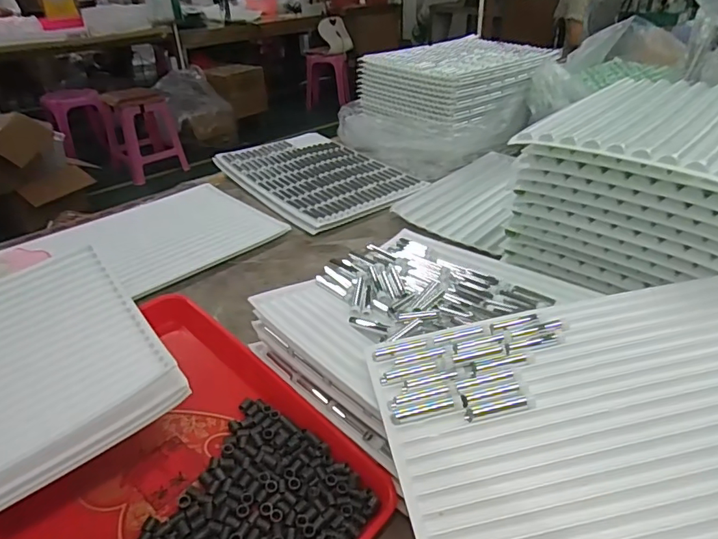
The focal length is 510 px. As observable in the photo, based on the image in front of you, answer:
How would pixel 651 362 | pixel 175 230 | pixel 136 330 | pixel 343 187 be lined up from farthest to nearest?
pixel 343 187 > pixel 175 230 > pixel 136 330 > pixel 651 362

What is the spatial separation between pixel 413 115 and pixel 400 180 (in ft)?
0.613

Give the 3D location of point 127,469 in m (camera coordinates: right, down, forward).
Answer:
(-0.238, 0.206, 0.521)

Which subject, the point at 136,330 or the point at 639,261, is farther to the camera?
the point at 639,261

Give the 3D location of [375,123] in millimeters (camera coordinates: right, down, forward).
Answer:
(44, -387, 1344)

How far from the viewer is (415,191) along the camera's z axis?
117.6 cm

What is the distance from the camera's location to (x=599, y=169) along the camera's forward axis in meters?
0.651

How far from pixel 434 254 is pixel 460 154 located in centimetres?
58.3

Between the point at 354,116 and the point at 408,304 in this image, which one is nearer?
the point at 408,304

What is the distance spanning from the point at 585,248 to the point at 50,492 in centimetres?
69.3

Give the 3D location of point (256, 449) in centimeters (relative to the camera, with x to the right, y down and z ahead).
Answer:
(-11.1, 19.5, 54.9)

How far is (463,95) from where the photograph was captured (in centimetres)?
121.8

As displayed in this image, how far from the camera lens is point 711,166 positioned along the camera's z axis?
56.1 cm

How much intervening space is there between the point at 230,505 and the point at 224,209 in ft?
2.455

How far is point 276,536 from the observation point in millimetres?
486

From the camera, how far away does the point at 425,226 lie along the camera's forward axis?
1057 mm

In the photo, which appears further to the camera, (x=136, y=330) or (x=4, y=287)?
(x=4, y=287)

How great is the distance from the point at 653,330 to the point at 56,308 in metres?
0.676

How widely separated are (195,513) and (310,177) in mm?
898

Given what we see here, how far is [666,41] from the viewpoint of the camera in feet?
5.035

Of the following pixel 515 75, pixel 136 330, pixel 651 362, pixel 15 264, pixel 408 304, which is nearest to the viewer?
pixel 651 362

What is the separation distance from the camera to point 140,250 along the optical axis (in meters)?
0.948

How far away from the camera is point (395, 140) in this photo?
131.4 cm
